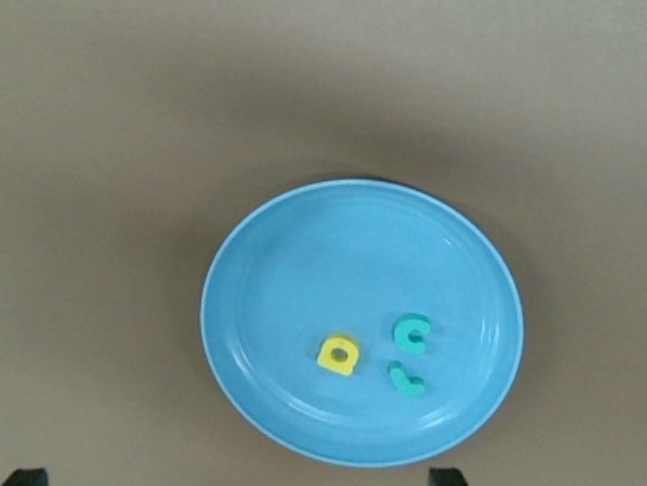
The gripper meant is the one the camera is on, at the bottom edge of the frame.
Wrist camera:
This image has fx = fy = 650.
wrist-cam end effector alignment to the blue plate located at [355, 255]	right by 56 millimeters / up by 31 millimeters
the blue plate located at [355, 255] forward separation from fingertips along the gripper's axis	240 millimeters
